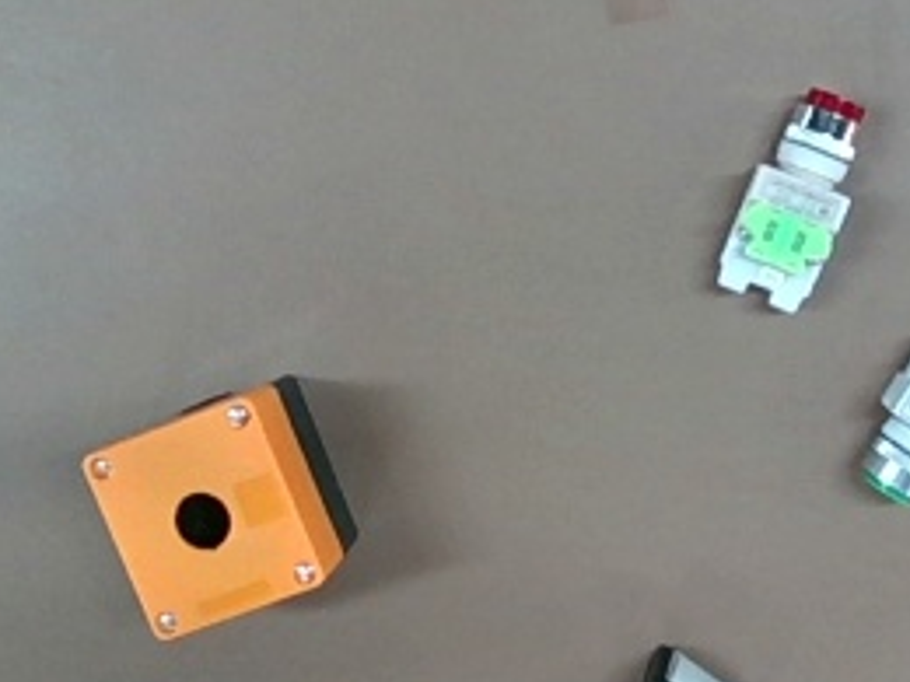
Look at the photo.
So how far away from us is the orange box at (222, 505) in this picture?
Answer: approx. 51.9 centimetres
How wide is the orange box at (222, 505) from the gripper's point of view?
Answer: approx. 8.7 centimetres
